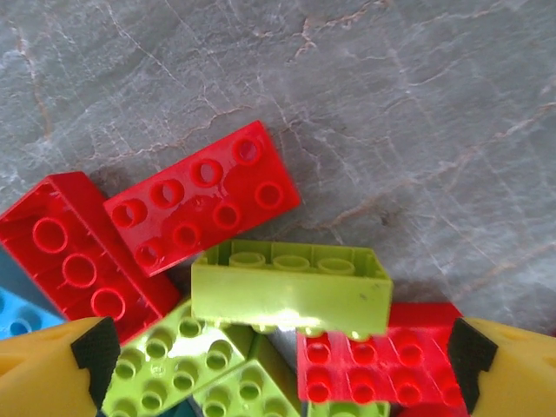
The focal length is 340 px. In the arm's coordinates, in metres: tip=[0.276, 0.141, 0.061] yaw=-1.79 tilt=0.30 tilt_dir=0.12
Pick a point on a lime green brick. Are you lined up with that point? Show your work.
Lime green brick: pixel (291, 287)
Where the gripper would land: (287, 306)
Error right in the picture ≈ 0.002 m
Error up in the picture ≈ 0.007 m
Picture right, in the arm's axes = (cos(yaw), sin(yaw)) = (cos(-1.79), sin(-1.79)) = (-0.217, -0.976)
Picture up, in the arm's axes = (-sin(yaw), cos(yaw)) = (0.976, -0.217)
Move = error right · picture right + error up · picture up = 0.002 · (-0.217, -0.976) + 0.007 · (0.976, -0.217) = (0.006, -0.003) m
Goal = tip + move = (0.276, 0.141) + (0.006, -0.003) = (0.282, 0.138) m
Length of the move = √(0.006² + (-0.003)²) = 0.007 m
Lined up (within 0.02 m)? 0.007 < 0.02, so yes
